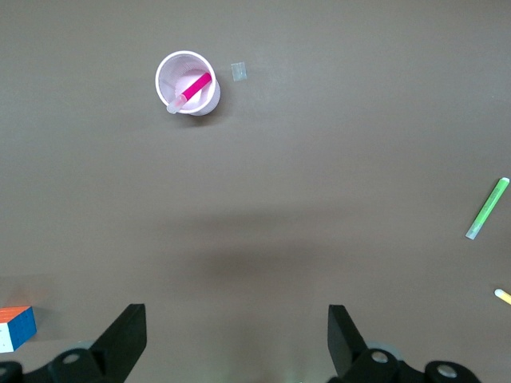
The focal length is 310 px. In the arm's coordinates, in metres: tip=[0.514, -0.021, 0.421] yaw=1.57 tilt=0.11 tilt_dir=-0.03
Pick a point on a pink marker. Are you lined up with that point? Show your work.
Pink marker: at (172, 108)
Going straight down, the gripper lands at: (253, 183)
Offset right in the picture ≈ -0.112 m
Offset up in the picture ≈ 0.132 m
Picture right, in the arm's axes = (cos(yaw), sin(yaw)) = (cos(1.57), sin(1.57)) = (0.001, 1.000)
Picture up, in the arm's axes = (-sin(yaw), cos(yaw)) = (-1.000, 0.001)
Move = offset right * picture right + offset up * picture up = -0.112 * (0.001, 1.000) + 0.132 * (-1.000, 0.001) = (-0.132, -0.112) m
Goal = tip + move = (0.514, -0.021) + (-0.132, -0.112) = (0.382, -0.133) m
Length of the move = sqrt((-0.132)^2 + (-0.112)^2) = 0.173 m
Lined up (within 0.02 m)? 0.173 >= 0.02, so no
